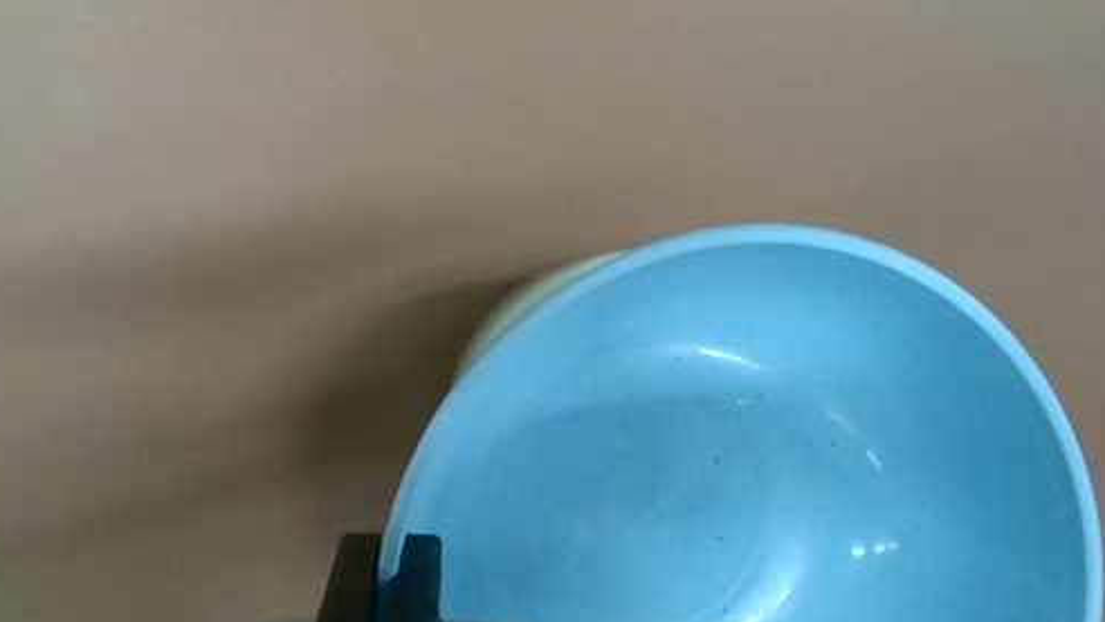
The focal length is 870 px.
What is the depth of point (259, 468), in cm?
32.1
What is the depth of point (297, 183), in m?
0.31
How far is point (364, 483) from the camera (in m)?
0.33
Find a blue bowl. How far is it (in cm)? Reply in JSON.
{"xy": [758, 468], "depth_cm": 18.0}
